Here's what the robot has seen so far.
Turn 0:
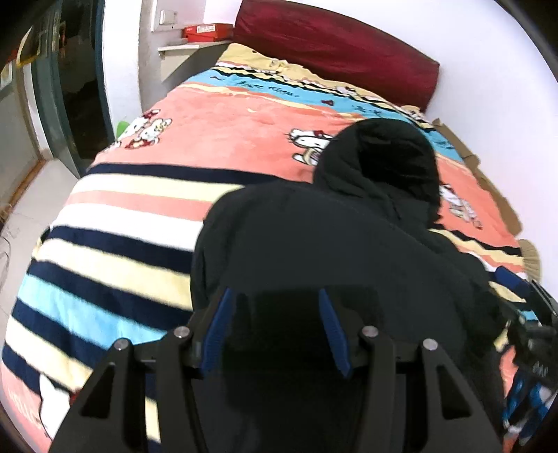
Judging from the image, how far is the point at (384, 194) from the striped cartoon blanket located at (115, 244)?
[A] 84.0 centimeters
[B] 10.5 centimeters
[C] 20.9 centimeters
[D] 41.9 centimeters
D
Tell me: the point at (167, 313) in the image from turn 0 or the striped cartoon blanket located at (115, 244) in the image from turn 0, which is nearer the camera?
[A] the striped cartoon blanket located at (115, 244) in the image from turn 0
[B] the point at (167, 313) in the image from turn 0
B
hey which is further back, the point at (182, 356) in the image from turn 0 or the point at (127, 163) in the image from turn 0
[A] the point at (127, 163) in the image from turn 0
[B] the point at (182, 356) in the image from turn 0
A
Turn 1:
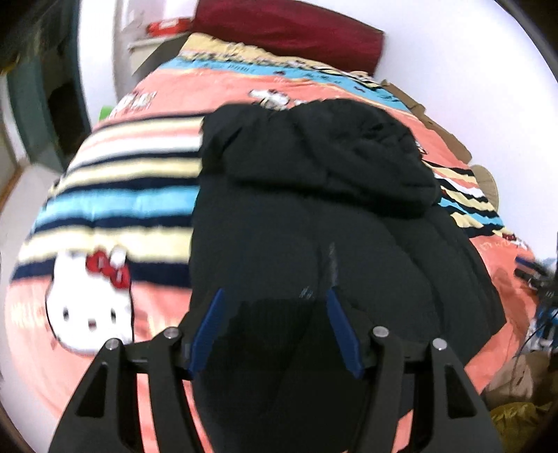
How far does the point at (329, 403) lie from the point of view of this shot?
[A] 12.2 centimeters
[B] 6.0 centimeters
A
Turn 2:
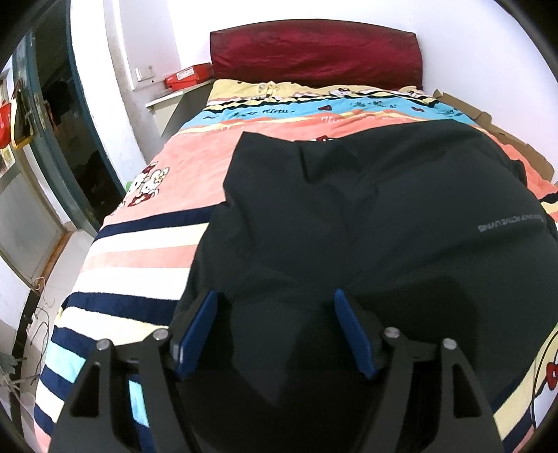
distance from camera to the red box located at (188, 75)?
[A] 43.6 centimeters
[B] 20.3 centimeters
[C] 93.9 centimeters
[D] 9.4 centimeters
C
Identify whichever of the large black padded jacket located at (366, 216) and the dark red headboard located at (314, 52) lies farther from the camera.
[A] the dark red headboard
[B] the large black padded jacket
A
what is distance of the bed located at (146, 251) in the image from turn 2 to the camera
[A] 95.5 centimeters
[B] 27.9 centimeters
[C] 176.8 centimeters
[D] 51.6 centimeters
B
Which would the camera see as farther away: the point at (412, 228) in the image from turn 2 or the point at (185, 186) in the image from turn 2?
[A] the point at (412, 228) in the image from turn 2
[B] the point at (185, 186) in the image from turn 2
B
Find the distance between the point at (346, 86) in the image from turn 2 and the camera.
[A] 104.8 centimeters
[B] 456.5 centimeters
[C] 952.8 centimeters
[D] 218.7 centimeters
A
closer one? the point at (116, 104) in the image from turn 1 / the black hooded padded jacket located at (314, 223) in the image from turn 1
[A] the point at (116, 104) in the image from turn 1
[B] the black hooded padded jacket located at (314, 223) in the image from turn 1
B
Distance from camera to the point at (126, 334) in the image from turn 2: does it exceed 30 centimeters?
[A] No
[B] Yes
A
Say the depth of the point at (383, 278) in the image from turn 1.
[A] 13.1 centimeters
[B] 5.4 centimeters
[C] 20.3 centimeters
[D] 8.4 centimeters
C
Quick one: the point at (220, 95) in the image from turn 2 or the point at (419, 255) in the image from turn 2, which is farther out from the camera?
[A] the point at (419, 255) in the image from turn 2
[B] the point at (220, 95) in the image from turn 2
B
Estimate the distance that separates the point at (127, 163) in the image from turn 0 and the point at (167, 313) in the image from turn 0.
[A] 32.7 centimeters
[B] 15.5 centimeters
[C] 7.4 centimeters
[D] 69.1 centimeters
A
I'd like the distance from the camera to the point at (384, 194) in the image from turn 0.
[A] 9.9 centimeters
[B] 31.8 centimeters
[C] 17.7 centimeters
B
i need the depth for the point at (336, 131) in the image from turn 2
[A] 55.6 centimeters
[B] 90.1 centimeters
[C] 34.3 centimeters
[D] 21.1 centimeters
A
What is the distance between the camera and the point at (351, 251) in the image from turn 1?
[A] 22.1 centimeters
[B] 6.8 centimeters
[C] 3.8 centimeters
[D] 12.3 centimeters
A
